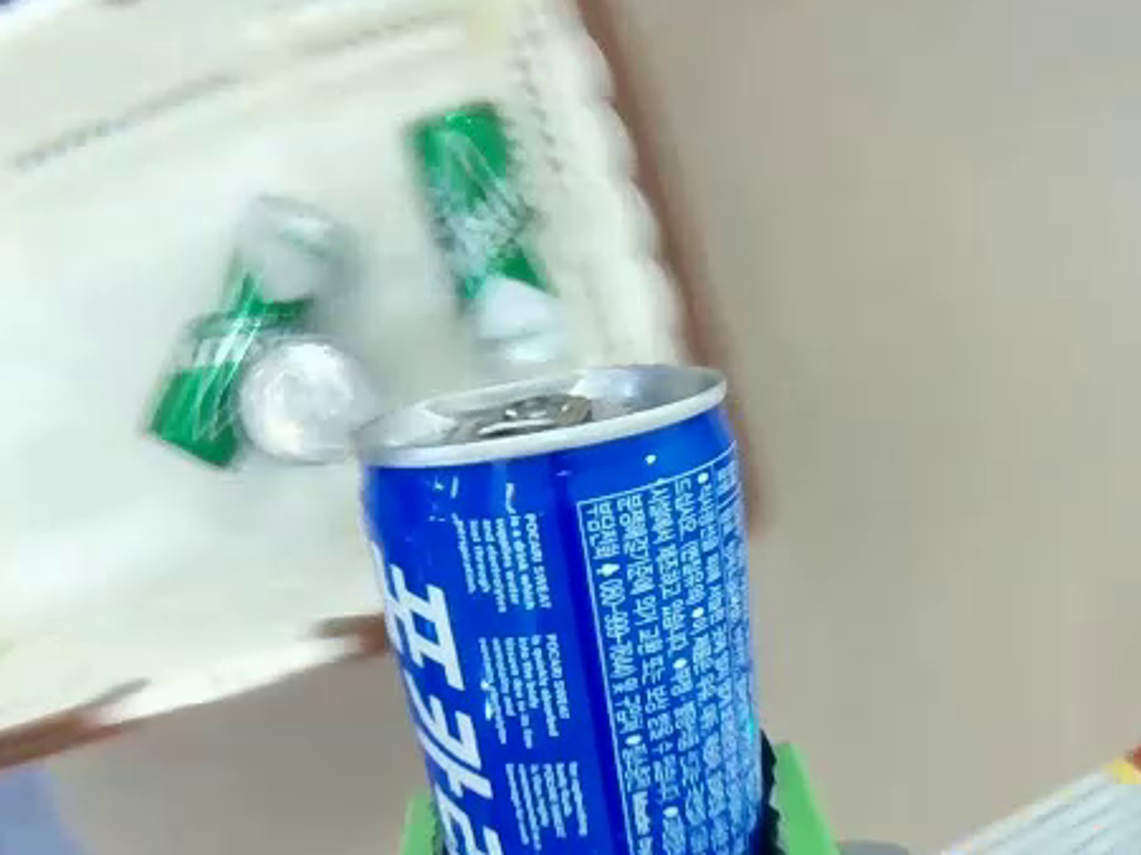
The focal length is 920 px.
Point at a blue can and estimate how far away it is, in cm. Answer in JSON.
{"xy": [573, 772], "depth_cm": 10.9}
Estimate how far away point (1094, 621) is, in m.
0.566
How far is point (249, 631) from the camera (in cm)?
33.9
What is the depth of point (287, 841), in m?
0.514
